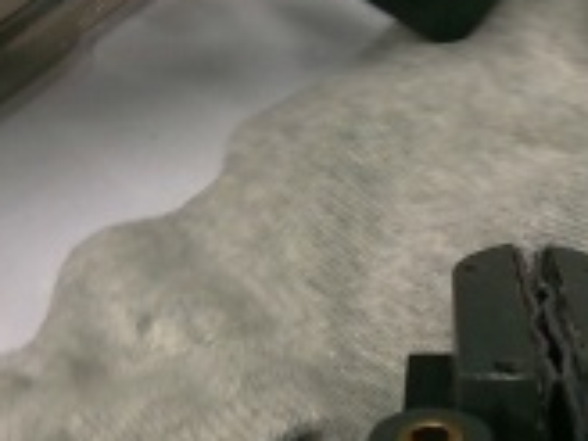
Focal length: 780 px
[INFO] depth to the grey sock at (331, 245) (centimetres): 11.3
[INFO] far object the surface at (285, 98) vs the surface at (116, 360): surface at (285, 98)
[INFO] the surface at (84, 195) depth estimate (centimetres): 16.2
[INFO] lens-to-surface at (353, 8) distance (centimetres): 16.9
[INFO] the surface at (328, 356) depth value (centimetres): 10.0
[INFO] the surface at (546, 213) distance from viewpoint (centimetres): 9.9
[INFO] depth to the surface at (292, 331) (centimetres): 10.4
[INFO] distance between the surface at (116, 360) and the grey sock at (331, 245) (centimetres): 3.2
